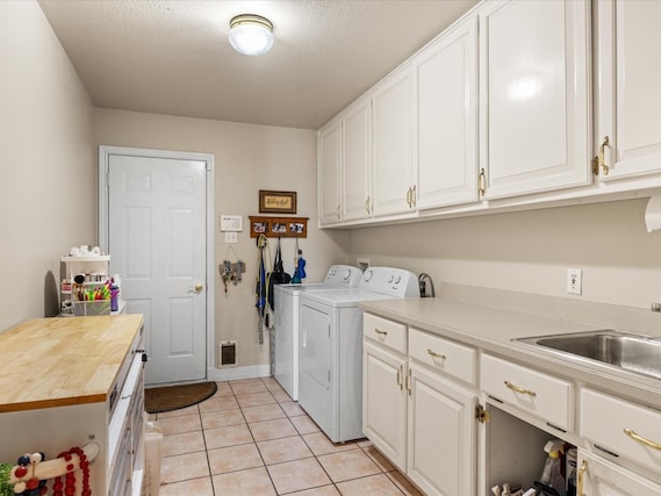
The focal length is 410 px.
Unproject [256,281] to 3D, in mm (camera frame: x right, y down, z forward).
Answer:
(-706, 319, 3899)

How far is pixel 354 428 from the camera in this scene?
2611 mm

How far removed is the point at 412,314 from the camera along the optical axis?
2066 mm

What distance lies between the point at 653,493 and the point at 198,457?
2220mm

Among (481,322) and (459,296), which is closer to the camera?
(481,322)

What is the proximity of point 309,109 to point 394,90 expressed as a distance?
3.38 feet

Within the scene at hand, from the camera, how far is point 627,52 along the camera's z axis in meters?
1.32

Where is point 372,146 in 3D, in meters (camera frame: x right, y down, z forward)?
(0.30, -0.73, 2.96)

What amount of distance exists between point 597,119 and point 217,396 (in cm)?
320

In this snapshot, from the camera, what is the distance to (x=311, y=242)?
4.08m

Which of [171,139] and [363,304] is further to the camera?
[171,139]

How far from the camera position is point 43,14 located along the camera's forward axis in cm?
205

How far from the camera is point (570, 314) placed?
1.87 m

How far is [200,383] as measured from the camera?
370 centimetres

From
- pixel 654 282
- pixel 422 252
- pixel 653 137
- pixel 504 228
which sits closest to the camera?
pixel 653 137

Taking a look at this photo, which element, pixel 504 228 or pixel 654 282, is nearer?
pixel 654 282

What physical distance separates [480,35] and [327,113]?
6.00 ft

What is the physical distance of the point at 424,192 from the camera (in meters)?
2.36

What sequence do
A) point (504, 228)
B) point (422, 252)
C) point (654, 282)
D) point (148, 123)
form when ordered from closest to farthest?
point (654, 282) → point (504, 228) → point (422, 252) → point (148, 123)

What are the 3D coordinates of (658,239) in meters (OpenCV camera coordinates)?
(1.22, -0.03, 1.55)

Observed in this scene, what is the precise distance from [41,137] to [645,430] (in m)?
2.60

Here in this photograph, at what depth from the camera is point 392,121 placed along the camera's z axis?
2.70 meters

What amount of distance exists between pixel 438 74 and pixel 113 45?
6.12 feet
